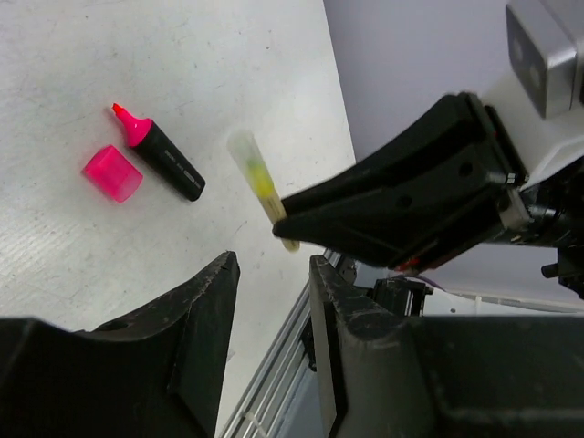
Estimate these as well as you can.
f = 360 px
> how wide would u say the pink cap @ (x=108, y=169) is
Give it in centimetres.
3.4 cm.
